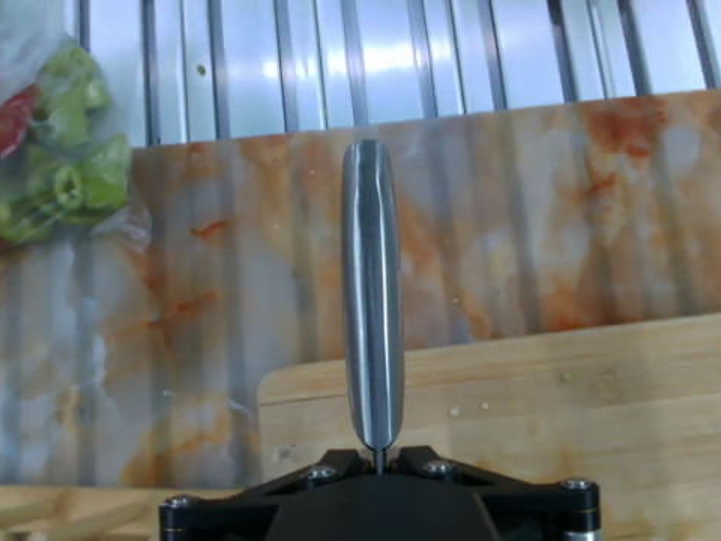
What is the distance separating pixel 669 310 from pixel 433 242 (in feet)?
0.43

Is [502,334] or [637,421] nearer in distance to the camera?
[637,421]

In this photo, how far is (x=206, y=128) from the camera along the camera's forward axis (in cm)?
40.0

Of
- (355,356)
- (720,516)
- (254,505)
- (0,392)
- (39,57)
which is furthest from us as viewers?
(0,392)

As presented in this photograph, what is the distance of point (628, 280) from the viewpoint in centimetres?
36.1

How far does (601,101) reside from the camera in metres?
0.39

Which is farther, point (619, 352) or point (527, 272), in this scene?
point (527, 272)

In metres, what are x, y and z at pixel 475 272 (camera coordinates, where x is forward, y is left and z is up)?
(0.368, -0.063, -0.001)

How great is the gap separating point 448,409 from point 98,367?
0.622ft

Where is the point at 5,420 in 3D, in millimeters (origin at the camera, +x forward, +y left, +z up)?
(370, 190, -80)

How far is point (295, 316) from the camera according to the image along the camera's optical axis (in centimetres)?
37.1

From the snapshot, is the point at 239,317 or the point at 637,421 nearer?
the point at 637,421

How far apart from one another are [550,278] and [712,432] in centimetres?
10.8

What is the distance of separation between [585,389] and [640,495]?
5.5 cm

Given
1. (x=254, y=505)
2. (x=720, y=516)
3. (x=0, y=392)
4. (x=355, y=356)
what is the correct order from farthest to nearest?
1. (x=0, y=392)
2. (x=720, y=516)
3. (x=355, y=356)
4. (x=254, y=505)

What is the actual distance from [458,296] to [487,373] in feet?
0.16

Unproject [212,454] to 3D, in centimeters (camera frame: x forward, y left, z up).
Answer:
(35.7, 7.7, -9.6)

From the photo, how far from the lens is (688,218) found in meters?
0.37

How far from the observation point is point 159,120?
1.324 ft

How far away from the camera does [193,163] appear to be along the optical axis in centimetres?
39.5

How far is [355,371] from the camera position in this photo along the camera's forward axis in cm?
16.1

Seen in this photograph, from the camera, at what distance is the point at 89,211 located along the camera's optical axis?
376 millimetres

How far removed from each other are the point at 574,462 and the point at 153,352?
0.741ft
